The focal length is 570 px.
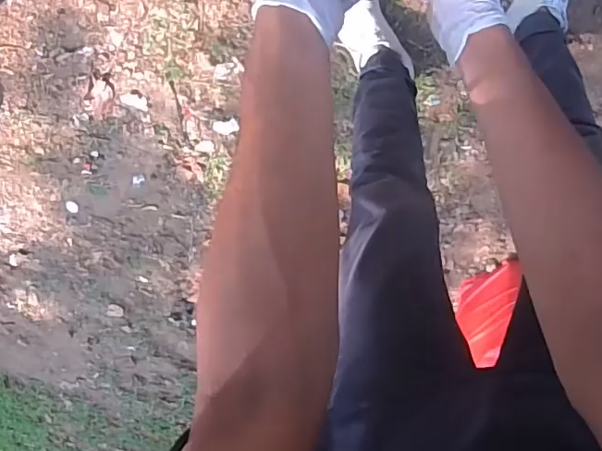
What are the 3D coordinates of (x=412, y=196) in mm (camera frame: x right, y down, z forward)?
(148, -39, 748)

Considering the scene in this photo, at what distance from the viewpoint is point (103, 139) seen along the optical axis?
1460mm

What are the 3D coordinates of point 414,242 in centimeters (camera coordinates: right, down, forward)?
(13.9, 2.0, 68.8)

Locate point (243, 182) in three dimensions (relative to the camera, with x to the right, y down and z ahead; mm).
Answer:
(-36, -27, 354)

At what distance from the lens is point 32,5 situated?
3.880 feet

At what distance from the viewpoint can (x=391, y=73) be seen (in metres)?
1.014

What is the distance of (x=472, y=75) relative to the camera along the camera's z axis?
40.3cm

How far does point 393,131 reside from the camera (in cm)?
88.7

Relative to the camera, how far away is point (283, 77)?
0.369 metres

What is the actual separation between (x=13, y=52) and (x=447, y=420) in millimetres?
1337

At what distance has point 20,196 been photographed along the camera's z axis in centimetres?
166.6

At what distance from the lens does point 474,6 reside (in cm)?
39.2

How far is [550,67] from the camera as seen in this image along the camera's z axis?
2.698 ft
